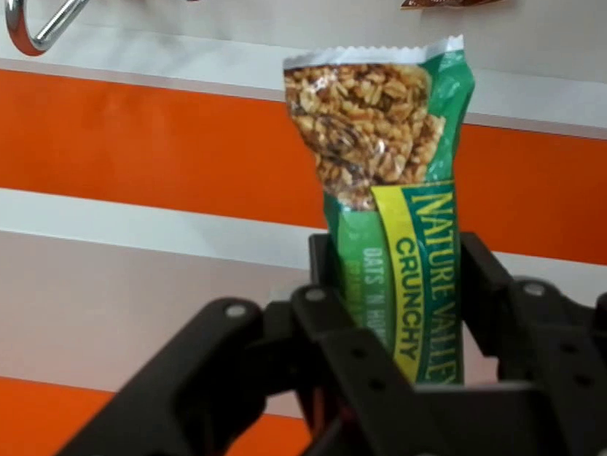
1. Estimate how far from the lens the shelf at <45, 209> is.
~24.6 cm
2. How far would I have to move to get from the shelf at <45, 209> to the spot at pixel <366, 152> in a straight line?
~17.1 cm
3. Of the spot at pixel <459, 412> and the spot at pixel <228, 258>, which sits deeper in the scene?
the spot at pixel <228, 258>
